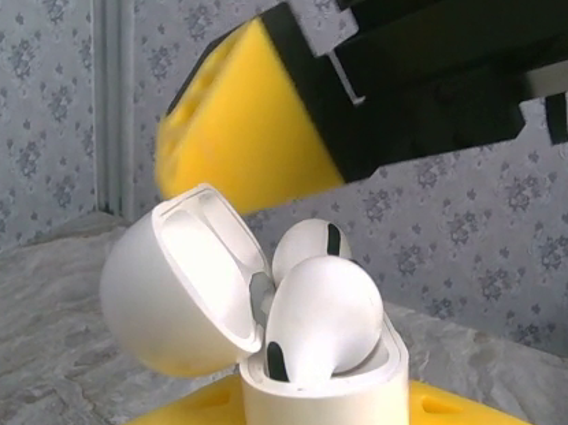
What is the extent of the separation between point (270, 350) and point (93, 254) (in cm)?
69.3

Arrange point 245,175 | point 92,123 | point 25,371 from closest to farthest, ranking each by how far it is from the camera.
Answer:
point 245,175
point 25,371
point 92,123

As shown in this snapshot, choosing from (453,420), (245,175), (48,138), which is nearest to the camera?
(453,420)

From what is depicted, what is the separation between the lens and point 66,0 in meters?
0.71

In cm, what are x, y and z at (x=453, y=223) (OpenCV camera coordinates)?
(22.1, 1.4, 68.7)

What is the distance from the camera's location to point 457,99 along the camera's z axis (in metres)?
0.15

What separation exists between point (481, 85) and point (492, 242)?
1.873ft

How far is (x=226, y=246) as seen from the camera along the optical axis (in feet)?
0.26

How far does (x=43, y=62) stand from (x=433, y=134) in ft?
2.20

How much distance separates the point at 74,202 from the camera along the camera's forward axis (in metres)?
0.83

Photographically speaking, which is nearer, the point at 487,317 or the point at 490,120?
the point at 490,120

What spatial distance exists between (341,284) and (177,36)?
0.76 m

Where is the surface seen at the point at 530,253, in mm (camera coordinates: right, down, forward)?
(312, 52, 658)

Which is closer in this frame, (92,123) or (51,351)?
(51,351)

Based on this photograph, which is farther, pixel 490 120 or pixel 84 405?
pixel 84 405

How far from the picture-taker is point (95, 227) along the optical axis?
0.78m

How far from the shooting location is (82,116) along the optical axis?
79.7 centimetres

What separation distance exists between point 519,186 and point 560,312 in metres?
0.18

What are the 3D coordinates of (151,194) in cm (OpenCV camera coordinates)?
(-21.0, -2.8, 87.2)

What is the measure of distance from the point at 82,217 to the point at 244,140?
715mm

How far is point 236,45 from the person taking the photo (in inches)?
6.00

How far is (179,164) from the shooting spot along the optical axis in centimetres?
13.3

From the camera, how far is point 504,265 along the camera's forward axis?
0.68 meters
